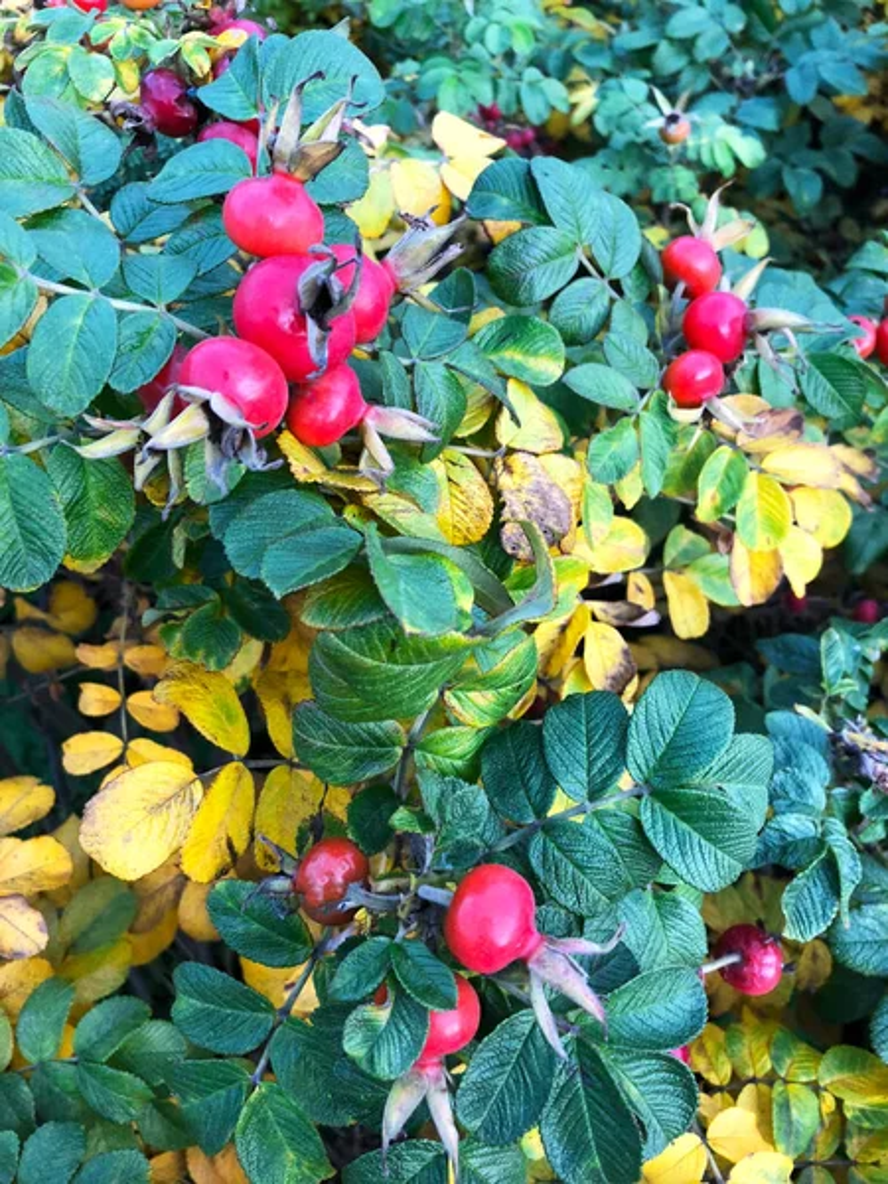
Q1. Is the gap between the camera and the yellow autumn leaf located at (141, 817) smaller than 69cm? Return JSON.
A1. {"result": true}

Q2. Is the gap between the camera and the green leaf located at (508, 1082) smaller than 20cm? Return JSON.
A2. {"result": false}

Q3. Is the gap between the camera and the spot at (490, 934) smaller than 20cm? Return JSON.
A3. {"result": false}

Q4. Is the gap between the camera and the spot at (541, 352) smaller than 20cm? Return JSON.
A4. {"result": false}

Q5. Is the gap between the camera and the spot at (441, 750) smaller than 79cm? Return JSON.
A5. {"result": true}

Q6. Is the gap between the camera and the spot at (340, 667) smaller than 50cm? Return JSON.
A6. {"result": true}

